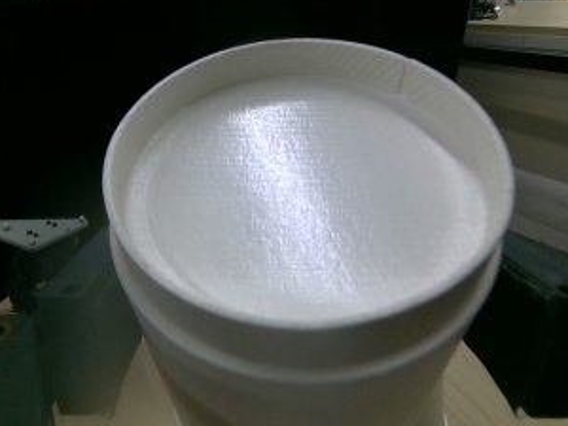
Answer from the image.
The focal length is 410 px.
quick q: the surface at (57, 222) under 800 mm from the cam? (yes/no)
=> Yes
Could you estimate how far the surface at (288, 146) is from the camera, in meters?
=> 0.081 m
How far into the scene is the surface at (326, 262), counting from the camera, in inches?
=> 2.5 in
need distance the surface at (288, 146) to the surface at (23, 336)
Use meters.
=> 0.055 m
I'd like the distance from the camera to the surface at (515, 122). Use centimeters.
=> 155.7 cm
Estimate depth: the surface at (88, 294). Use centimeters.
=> 6.4 cm
